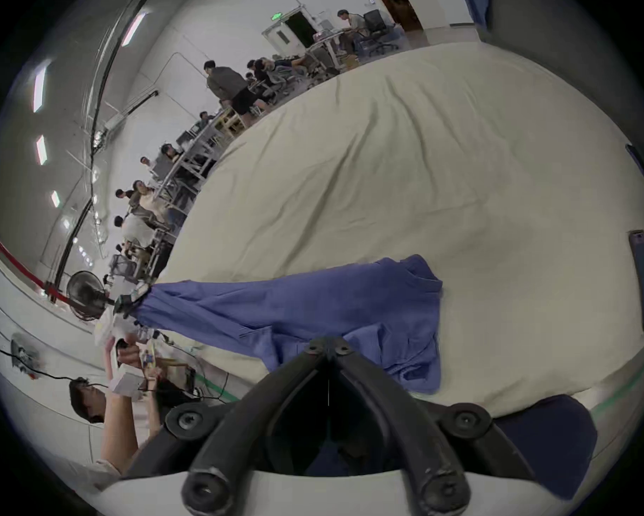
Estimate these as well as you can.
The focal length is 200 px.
From the camera's point of view, is point [259, 135] or point [255, 111] farther away?
point [255, 111]
Let me know the depth of point [172, 182]. Give it in mm.
2104
Which of these is closer to the viewer: point [209, 147] or point [449, 227]?
point [449, 227]
please estimate depth for point [263, 276]
Give it in mm.
393
